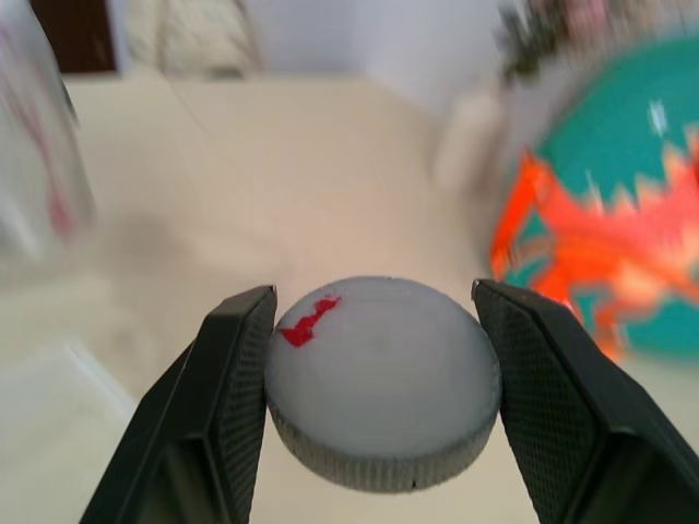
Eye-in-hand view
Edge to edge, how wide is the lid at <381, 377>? 4.5 centimetres
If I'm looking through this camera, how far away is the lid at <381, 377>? 7.9 centimetres
